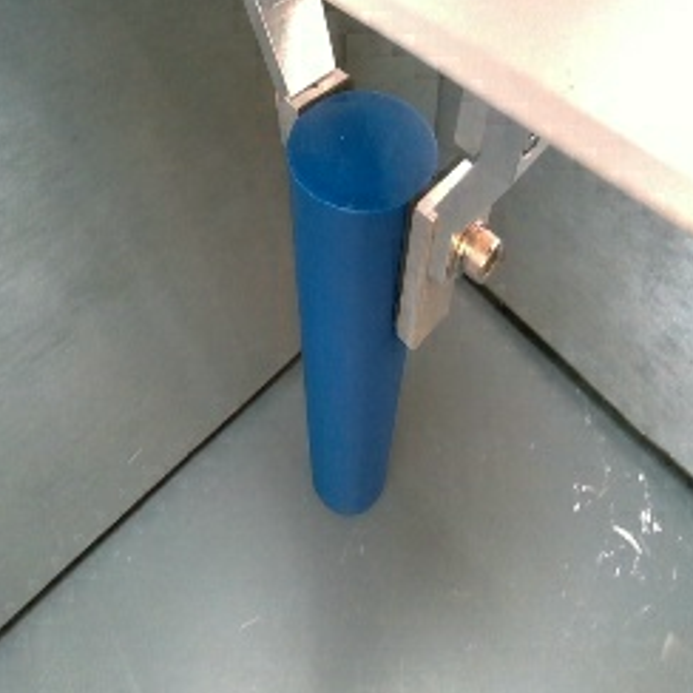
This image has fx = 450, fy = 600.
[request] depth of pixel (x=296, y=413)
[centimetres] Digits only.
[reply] 25.4
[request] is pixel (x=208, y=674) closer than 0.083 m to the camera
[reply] Nope.
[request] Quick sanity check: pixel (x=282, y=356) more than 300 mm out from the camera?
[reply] Nope.
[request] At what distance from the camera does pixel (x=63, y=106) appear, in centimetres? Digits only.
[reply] 19.4
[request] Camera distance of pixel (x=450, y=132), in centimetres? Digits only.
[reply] 30.0
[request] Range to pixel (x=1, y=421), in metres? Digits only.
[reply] 0.189
